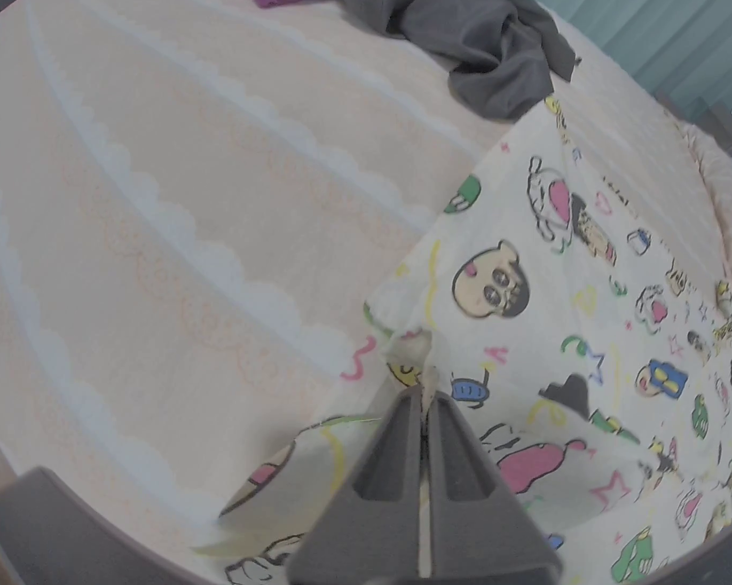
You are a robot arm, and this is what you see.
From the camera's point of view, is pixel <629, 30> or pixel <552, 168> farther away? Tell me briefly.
Pixel <629, 30> is the more distant one.

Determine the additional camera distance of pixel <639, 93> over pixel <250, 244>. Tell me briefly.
I'd say 12.3in.

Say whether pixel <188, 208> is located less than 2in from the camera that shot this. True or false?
false

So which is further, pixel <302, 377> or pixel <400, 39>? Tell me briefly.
Pixel <400, 39> lies farther out.

